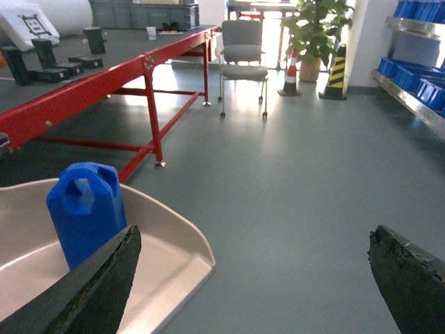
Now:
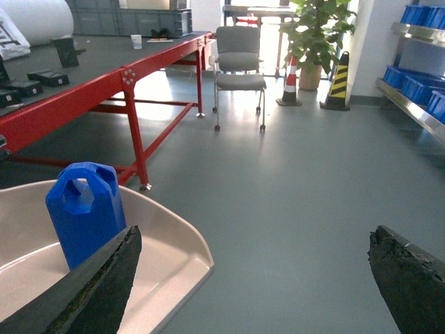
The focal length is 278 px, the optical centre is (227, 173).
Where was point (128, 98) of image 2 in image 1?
[148, 82]
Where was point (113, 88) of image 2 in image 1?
[136, 72]
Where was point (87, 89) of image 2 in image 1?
[118, 71]
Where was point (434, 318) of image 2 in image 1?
on the gripper
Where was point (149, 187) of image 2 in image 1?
[163, 164]
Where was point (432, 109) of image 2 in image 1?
[420, 95]
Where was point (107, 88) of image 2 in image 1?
[132, 71]
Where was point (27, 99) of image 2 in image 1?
[72, 77]
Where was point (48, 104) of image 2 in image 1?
[90, 80]
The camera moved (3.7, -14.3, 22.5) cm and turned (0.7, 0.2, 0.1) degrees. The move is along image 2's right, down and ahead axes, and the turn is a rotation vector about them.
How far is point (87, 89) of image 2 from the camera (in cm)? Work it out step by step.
Match in image 1: (118, 71)
Lens distortion: small
With the camera's turn undone = (118, 71) rotated by (-0.7, -0.2, -0.1) degrees = (117, 75)
Shift in x = 117 − 87 = 30 px
Pixels from centre = 117 − 227 = -110 px
Depth = (focal length × move right − pixels from centre × move ahead) ÷ shift = (278 × 3.7 − (-110) × 22.5) ÷ 30 = (1028.6 − (-2475)) ÷ 30 = 3503.6 ÷ 30 = 116.8 cm
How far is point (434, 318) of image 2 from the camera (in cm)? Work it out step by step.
Match in image 1: it moves with the camera, so can't triangulate
Depth by eye ≈ 7.1 cm
